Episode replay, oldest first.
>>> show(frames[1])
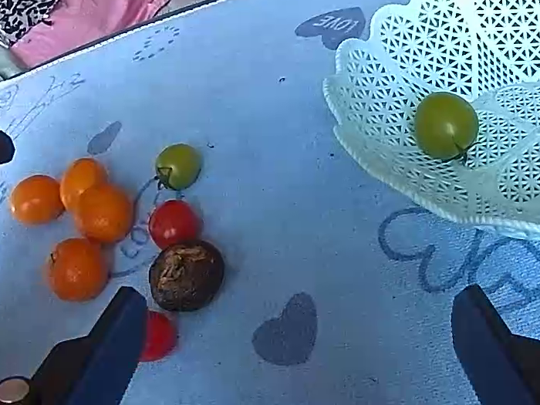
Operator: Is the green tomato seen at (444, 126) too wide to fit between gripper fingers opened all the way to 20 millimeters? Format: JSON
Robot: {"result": true}
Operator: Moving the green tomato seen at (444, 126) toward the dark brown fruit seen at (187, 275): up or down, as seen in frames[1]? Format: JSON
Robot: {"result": "down"}
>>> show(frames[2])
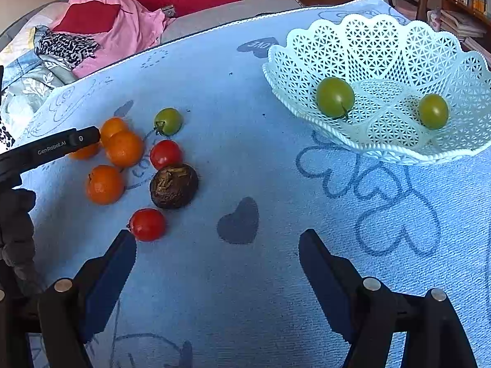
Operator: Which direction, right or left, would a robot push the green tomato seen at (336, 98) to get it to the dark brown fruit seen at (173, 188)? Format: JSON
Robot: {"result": "left"}
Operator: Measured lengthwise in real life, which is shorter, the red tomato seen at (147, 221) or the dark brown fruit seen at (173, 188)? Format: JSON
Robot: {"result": "red tomato"}
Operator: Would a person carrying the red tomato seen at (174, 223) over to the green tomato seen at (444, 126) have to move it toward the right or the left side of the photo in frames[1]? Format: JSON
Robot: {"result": "right"}
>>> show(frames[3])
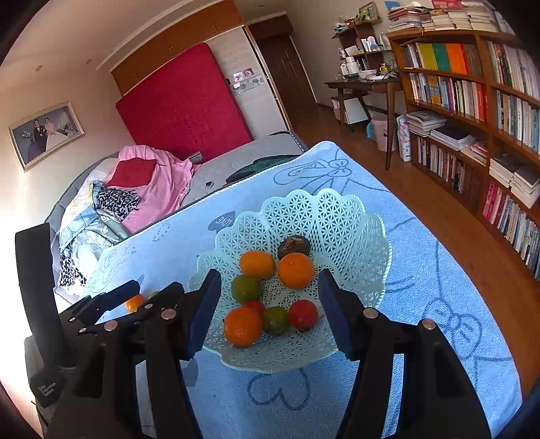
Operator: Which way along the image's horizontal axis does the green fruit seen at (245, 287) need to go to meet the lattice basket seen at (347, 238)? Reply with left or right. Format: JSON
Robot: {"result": "right"}
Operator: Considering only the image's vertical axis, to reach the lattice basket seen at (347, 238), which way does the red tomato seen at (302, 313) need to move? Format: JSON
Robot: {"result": "up"}
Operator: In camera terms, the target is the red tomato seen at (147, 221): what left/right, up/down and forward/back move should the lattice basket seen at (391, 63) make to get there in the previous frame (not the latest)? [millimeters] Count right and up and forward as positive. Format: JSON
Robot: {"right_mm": -239, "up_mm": -152, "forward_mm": -29}
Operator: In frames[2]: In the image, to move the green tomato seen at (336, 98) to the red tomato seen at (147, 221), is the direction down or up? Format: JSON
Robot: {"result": "down"}
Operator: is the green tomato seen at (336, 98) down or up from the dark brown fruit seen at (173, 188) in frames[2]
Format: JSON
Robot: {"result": "up"}
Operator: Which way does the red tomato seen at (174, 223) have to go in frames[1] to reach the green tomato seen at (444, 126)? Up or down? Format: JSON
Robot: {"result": "up"}
